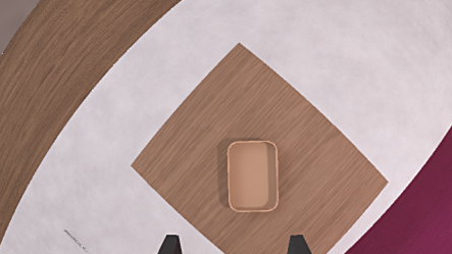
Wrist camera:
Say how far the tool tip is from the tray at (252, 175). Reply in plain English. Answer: Right now, the tray is 30cm from the gripper tips.
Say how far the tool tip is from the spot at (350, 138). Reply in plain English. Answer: Right now, the spot at (350, 138) is 37cm from the gripper tips.
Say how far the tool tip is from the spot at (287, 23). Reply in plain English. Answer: Right now, the spot at (287, 23) is 43cm from the gripper tips.
